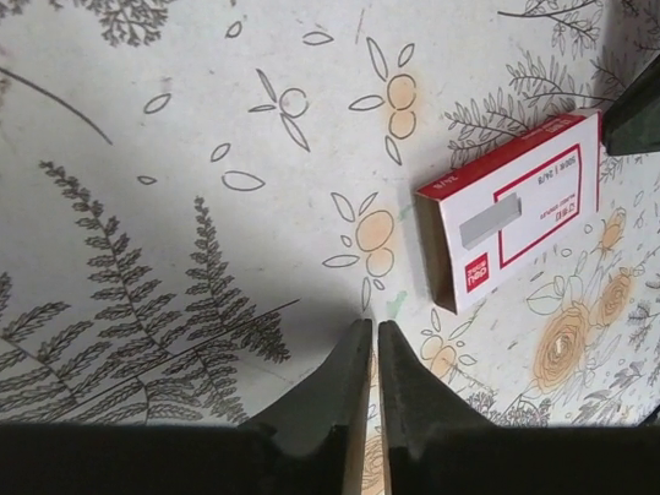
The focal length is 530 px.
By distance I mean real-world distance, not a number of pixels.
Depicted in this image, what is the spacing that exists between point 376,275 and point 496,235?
3.9 cm

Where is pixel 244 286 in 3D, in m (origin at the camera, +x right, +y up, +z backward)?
(-0.020, -0.009, -0.126)

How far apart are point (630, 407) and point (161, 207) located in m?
0.294

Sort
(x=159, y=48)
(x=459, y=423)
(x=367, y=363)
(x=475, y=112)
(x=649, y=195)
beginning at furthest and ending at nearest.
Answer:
1. (x=649, y=195)
2. (x=475, y=112)
3. (x=367, y=363)
4. (x=159, y=48)
5. (x=459, y=423)

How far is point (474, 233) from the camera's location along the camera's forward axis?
0.149m

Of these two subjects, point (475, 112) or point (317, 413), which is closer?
point (317, 413)

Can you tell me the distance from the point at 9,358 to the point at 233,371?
0.153ft

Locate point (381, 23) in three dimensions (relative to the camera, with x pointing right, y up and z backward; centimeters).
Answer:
(1.3, 5.3, -12.6)

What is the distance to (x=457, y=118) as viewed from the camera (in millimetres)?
148

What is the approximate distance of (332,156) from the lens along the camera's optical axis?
0.129 metres

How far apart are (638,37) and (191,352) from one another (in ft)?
0.625

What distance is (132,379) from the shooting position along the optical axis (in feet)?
0.384

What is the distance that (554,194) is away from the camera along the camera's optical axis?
16.6 cm

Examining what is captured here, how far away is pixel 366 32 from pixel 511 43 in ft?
0.174

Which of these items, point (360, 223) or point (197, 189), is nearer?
point (197, 189)

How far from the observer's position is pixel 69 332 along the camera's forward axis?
0.107 m

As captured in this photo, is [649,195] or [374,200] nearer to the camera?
[374,200]

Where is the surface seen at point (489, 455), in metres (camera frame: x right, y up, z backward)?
(0.011, -0.015, -0.036)

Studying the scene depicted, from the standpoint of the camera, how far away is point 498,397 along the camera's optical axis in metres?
0.204

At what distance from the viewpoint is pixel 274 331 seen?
0.439ft

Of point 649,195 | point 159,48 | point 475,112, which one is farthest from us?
point 649,195

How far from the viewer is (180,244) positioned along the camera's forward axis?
114 mm

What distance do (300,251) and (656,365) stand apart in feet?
0.883
